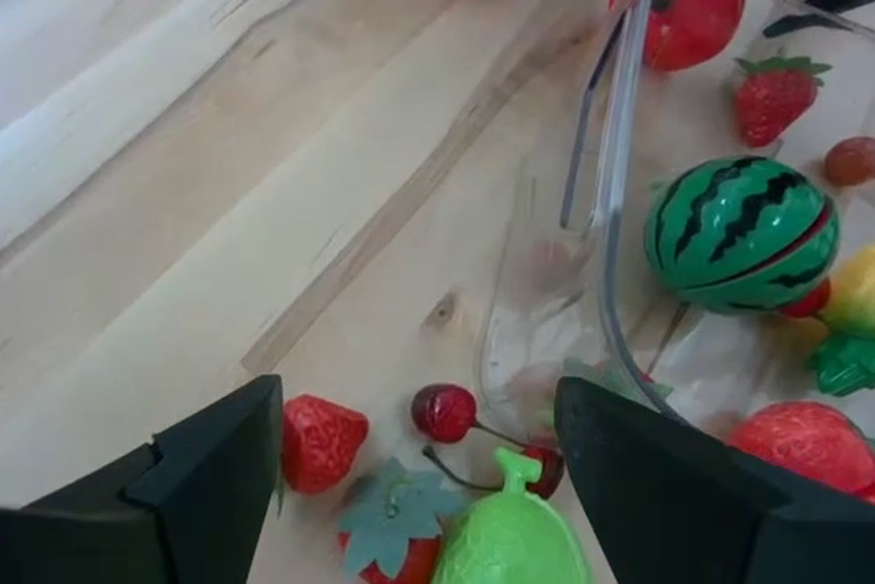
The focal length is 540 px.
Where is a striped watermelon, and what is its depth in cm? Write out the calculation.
Location: (737, 225)
Endpoints: (742, 157), (742, 310)
Size in pixels = 310 - 157 = 153 px
True size ≈ 5.7 cm
Depth = focal length * true size / size in pixels = 540 * 5.7 / 153 = 20.1 cm
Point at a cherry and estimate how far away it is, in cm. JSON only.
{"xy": [443, 408], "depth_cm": 18.8}
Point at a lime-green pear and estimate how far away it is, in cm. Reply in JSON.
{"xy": [509, 541], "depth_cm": 16.2}
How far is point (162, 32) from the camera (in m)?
0.237
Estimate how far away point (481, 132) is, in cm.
25.0
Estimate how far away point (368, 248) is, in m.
0.223
